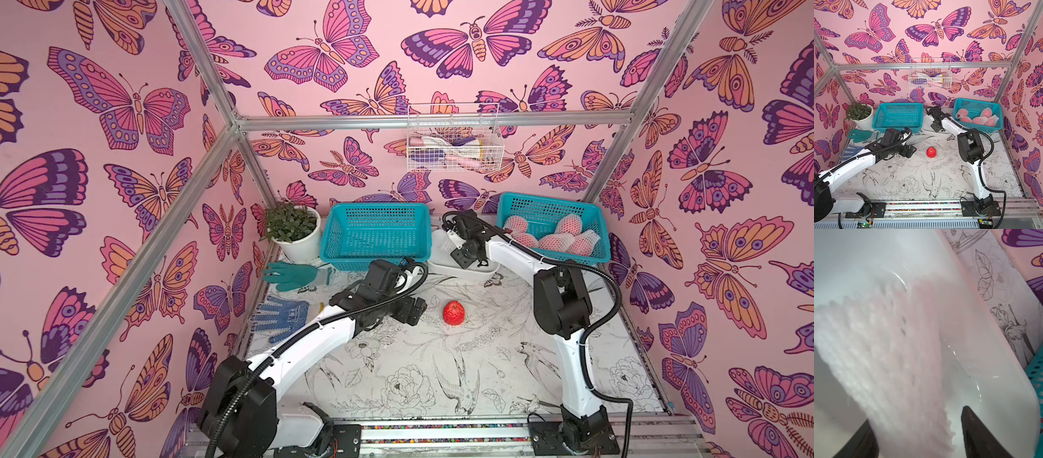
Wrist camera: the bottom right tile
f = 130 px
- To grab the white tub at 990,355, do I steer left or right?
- Right
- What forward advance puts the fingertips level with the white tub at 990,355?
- Roughly 4.1 cm
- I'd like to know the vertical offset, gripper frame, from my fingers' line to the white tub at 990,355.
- Up by 2.2 cm
